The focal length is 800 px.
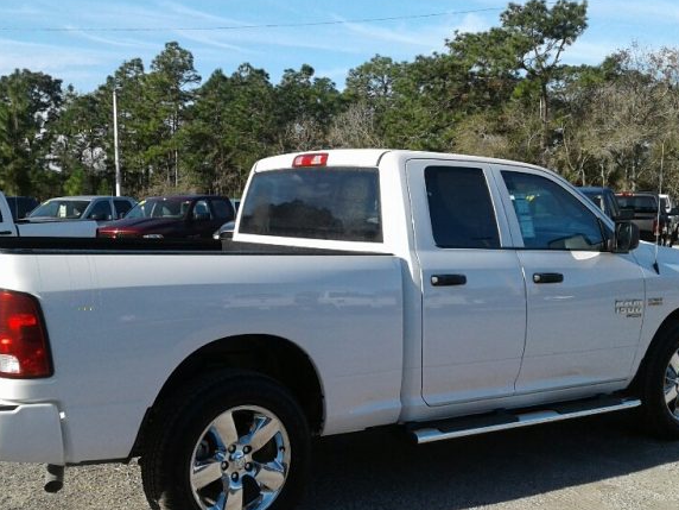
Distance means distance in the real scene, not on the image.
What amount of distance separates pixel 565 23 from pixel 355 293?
49691 mm

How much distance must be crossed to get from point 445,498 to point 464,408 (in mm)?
529

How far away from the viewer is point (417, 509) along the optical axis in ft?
14.7

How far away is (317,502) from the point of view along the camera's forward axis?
4.57 meters

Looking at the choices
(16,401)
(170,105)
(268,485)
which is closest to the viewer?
(16,401)

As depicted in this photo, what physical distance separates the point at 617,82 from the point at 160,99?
34.7 metres

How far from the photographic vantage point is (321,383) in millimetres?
4161

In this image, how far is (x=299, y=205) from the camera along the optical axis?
532cm

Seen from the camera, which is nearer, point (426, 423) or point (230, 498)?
point (230, 498)

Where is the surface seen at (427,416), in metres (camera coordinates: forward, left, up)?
(4.59, -0.50, -0.92)

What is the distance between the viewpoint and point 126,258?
3588mm

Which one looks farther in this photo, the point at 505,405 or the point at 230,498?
the point at 505,405

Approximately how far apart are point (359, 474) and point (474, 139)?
1656 inches

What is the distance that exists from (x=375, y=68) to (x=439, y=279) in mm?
75887

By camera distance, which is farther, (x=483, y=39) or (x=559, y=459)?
(x=483, y=39)

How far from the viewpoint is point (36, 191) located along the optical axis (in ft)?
210

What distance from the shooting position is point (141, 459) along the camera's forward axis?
12.2ft

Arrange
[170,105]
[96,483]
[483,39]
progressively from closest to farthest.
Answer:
[96,483], [483,39], [170,105]

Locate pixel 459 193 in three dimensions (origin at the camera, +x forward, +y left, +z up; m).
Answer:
(4.90, -0.74, 0.38)

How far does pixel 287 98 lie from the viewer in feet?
216

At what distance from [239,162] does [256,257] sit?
55786 mm

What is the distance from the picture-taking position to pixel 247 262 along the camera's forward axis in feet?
12.8

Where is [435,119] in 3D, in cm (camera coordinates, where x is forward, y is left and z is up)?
(5129, -611, 869)
